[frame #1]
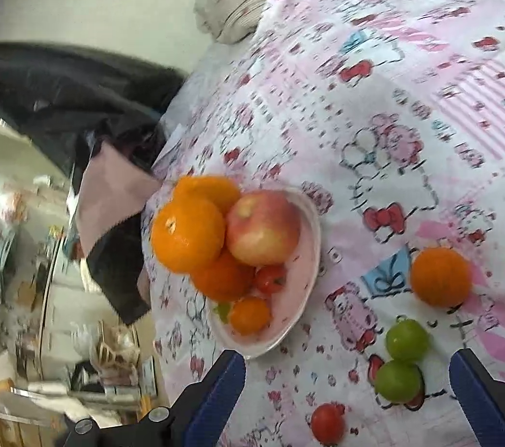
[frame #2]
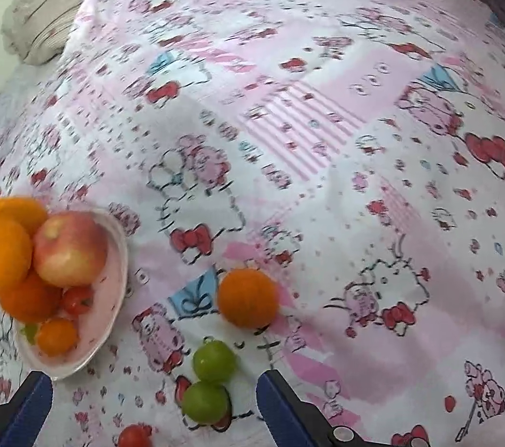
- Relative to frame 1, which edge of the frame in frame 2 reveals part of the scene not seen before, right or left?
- right
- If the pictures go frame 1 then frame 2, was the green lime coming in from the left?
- no
